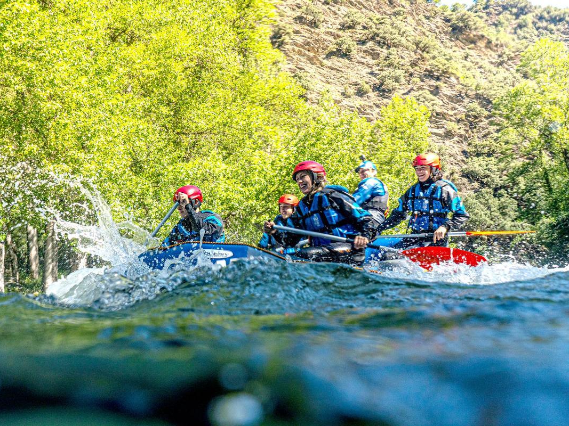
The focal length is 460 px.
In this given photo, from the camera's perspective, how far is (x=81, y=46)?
13.3m

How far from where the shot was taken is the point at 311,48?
187 feet

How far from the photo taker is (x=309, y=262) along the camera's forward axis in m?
6.04

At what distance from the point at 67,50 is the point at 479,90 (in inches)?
2285

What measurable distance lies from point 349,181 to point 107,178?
796 centimetres

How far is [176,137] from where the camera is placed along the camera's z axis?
53.2ft

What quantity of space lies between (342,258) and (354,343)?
4.56m

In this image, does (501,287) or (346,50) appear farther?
(346,50)

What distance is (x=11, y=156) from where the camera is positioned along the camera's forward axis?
444 inches

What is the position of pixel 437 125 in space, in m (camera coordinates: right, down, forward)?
(17.41, -10.02, 52.00)

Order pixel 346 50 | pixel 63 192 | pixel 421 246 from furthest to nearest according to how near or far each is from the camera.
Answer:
pixel 346 50 → pixel 63 192 → pixel 421 246

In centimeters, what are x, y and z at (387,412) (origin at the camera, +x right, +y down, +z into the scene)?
(34, 67, 152)

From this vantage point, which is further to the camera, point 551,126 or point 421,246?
point 551,126

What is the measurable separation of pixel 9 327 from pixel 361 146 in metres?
15.2

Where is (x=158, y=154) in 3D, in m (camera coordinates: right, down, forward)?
(-3.92, -1.83, 14.10)

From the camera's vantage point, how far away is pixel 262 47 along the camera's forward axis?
64.4ft

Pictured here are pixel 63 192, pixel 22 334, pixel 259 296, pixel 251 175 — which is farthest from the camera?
pixel 251 175

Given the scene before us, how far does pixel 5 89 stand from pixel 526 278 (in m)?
12.7

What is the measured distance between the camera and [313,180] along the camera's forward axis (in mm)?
6704

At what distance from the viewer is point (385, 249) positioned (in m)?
7.60

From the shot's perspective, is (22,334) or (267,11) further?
(267,11)

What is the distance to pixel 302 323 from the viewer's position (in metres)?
2.65

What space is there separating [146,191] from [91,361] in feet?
38.8
